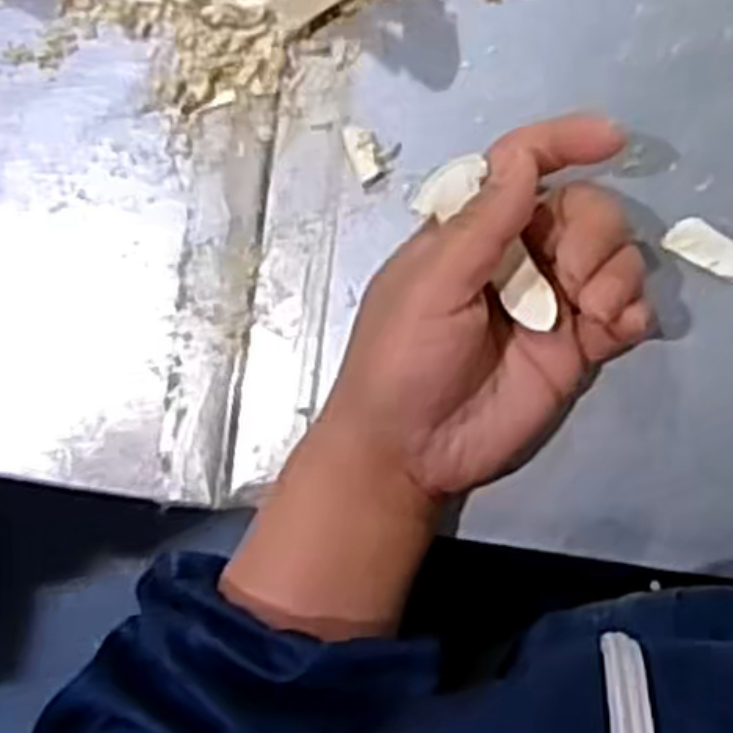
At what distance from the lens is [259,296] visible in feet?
1.49

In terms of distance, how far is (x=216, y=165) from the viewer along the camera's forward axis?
45.7cm

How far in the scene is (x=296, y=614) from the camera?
394mm

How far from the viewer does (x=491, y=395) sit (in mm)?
409

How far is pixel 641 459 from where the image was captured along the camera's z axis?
0.44m

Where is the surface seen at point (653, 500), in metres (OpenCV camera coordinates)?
(0.115, 0.053, 0.439)

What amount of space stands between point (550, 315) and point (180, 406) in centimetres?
15.9

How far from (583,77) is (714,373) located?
0.13m

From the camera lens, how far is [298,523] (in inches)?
16.07

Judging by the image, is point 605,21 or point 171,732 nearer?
point 171,732

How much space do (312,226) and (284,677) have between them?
178mm

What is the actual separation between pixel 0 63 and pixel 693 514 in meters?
0.34

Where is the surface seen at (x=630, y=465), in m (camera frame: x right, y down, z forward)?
(0.105, 0.040, 0.439)

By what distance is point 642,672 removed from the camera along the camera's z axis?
29.3cm

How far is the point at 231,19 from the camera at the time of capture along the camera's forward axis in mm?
450

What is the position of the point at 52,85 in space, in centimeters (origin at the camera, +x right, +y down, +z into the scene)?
(-13.1, -11.7, 46.4)

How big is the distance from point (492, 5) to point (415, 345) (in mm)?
150

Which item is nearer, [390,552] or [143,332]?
[390,552]

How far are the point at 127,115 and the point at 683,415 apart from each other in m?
0.26

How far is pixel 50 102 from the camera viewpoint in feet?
1.52

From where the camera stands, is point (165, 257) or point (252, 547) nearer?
point (252, 547)
